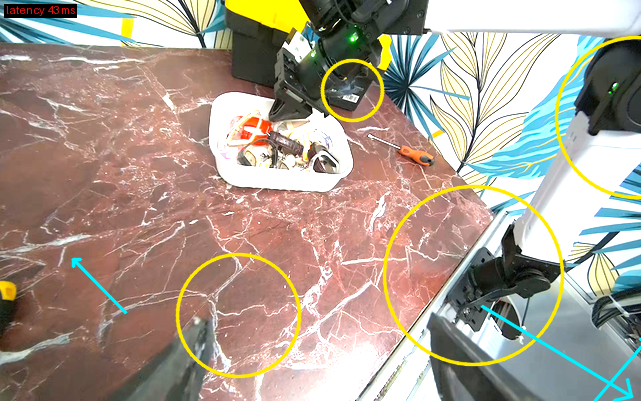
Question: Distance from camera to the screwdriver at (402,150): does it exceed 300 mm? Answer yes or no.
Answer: yes

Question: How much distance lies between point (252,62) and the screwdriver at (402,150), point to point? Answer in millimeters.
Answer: roughly 420 mm

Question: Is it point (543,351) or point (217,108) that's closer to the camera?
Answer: point (217,108)

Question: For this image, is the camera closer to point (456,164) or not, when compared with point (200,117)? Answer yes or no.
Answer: no

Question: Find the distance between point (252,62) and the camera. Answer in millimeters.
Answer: roughly 495 mm

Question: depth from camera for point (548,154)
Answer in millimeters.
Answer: roughly 554 mm

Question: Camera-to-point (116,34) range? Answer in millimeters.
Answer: roughly 454 mm

